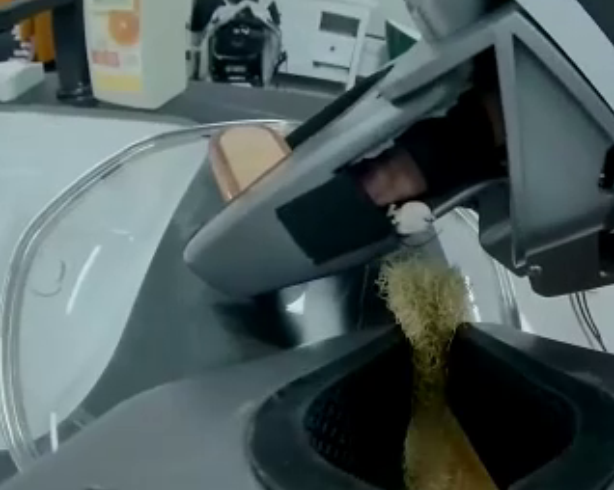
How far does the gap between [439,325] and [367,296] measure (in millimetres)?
102

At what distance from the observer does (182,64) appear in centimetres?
30.6

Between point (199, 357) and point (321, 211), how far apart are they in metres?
0.103

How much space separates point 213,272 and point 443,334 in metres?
0.099

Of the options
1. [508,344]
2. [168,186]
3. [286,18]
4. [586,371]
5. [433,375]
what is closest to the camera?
[586,371]

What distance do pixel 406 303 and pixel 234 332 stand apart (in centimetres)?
10.9

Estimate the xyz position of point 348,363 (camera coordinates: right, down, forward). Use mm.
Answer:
(8, 26, 64)

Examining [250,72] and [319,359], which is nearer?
[319,359]

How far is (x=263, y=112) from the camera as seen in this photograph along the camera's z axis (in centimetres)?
31.6

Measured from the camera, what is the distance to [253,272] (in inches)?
4.93

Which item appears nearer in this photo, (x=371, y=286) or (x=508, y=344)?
(x=508, y=344)

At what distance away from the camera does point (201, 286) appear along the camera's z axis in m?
0.178

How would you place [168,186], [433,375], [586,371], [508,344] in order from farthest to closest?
[168,186] → [433,375] → [508,344] → [586,371]

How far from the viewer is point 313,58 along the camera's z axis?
2038mm

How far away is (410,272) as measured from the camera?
83 millimetres

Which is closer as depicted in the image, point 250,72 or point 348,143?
point 348,143

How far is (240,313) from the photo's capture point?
0.553 ft

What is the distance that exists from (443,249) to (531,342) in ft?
0.500

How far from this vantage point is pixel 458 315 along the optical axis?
0.244 feet

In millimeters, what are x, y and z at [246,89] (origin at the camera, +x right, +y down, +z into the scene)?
(-87, -188, 353)

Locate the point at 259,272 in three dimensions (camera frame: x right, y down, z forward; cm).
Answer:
(-1.9, 1.1, 12.4)

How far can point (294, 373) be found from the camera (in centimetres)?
6.2

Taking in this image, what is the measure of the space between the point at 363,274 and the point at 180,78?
0.303m
